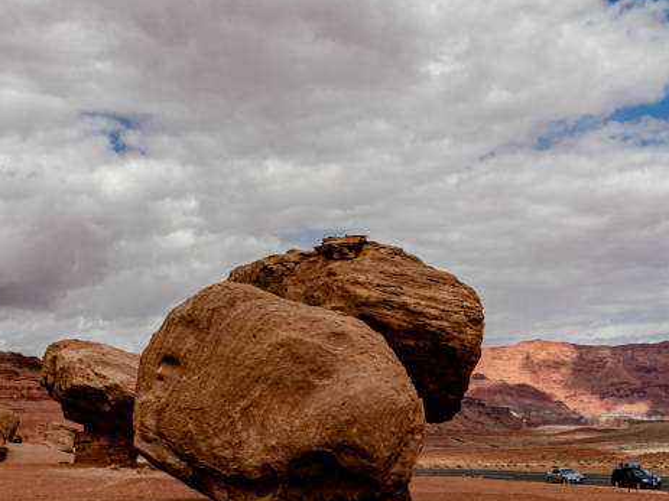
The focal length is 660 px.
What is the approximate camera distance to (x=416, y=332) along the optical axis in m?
15.9

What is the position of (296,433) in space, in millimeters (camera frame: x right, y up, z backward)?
(-684, -3341, -12012)

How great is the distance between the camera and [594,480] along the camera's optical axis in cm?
4117

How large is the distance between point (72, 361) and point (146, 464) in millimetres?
5964

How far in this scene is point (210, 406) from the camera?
12.8 metres

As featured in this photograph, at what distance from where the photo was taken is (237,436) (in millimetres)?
12395

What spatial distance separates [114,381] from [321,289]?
1513 cm

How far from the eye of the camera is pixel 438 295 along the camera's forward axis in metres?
16.5

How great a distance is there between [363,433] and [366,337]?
7.79 ft

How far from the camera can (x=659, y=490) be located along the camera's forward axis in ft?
106

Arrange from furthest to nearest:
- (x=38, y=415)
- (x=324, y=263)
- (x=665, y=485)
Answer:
(x=38, y=415), (x=665, y=485), (x=324, y=263)

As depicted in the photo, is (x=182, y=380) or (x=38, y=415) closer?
(x=182, y=380)

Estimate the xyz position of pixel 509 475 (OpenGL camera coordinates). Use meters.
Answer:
(12.56, -16.24, -47.71)

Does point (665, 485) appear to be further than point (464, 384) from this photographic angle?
Yes

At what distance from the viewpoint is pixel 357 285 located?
51.8 feet

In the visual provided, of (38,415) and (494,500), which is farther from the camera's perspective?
(38,415)

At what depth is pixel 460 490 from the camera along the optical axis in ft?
94.5

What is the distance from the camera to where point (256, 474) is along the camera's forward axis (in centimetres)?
1229

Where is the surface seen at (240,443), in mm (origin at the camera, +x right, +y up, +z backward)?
(-1753, -3621, -12325)

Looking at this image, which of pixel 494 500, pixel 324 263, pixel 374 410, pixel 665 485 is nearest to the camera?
pixel 374 410

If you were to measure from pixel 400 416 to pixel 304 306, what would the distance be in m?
3.22

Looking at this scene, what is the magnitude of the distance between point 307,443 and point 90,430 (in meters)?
21.6

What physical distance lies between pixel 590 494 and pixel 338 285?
17891mm
